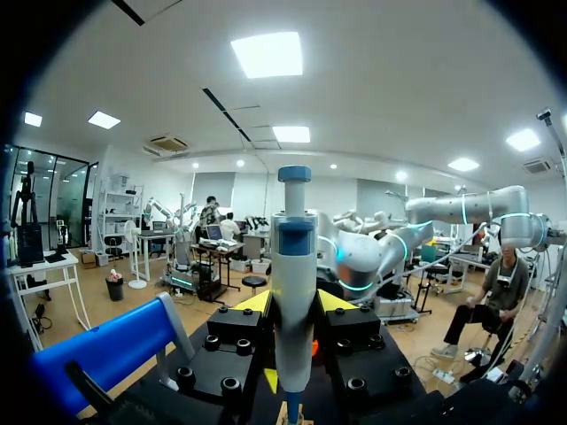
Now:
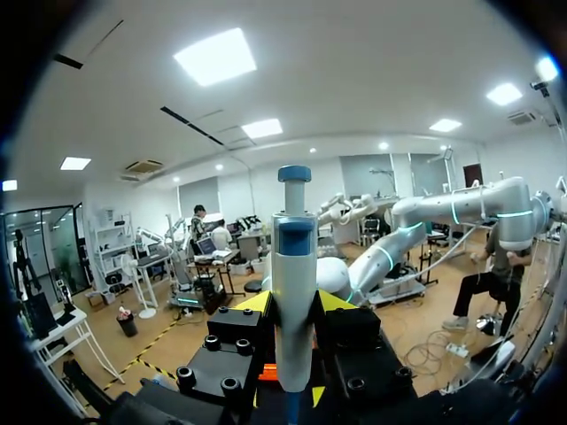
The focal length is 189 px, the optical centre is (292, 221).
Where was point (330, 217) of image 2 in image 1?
[342, 225]
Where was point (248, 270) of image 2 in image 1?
[247, 268]
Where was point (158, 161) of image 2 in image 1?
[183, 142]
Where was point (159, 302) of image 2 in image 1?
[151, 276]
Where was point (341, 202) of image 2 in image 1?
[353, 218]
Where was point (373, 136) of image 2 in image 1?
[392, 164]
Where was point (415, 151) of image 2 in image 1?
[430, 187]
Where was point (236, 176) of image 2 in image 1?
[255, 176]
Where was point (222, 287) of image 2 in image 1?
[219, 277]
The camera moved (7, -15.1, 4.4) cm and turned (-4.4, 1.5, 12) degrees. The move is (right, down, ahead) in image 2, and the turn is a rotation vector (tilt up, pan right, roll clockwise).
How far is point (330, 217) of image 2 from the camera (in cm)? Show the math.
Match in image 1: (342, 225)
Lens distortion: small
Without the rotation = (342, 225) rotated by (4.4, -1.5, -12) degrees = (335, 201)
Parallax in y = 201 - 217 = -16 px
Pixels from centre = 201 - 221 = -20 px
Depth = (focal length × move down - pixels from centre × move ahead) / parallax = (189 × (-15.1) - (-20) × 4.4) / (-16) = (-2853.9 - (-88)) / (-16) = -2765.9 / (-16) = 172.9 cm
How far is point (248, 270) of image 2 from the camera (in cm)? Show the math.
Match in image 1: (247, 268)
Lens distortion: small
Without the rotation = (247, 268) rotated by (4.4, -1.5, -12) degrees = (252, 262)
Parallax in y = 262 - 270 = -8 px, too small to triangulate
Depth by eye ≈ 370.9 cm
